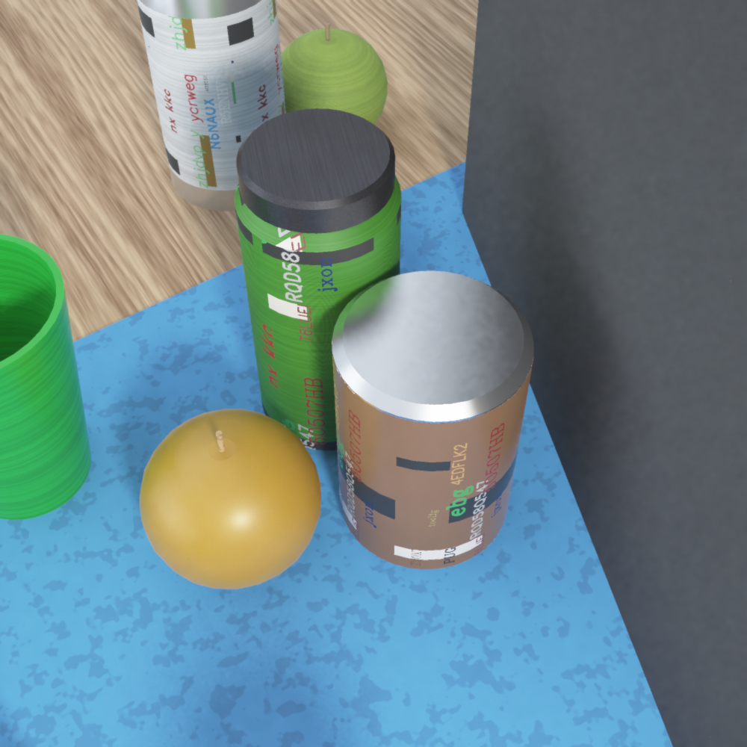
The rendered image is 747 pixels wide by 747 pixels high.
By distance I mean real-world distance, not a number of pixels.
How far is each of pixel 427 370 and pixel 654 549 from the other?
4.17 inches

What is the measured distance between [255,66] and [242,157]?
16.6 cm

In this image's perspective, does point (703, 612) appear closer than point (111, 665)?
Yes

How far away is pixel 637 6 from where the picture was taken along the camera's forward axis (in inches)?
12.62

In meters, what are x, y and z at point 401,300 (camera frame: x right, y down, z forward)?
(0.010, -0.027, 0.390)

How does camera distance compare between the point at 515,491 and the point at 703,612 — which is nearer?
the point at 703,612

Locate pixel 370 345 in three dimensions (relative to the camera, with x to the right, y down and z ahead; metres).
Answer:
(-0.001, -0.010, 0.376)

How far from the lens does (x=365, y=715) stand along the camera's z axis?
0.400 m

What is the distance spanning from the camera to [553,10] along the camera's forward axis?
394mm

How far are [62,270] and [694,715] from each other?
384mm

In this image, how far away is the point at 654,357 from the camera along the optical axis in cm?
35.1

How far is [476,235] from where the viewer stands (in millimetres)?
563

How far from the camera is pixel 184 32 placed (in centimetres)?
50.6

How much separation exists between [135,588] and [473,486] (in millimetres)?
151

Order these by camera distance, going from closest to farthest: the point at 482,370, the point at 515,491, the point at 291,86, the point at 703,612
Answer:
1. the point at 703,612
2. the point at 482,370
3. the point at 515,491
4. the point at 291,86

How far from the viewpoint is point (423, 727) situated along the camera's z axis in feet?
1.303

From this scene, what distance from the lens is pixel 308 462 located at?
41.6 centimetres

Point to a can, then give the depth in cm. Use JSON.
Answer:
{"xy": [429, 415], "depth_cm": 35.8}
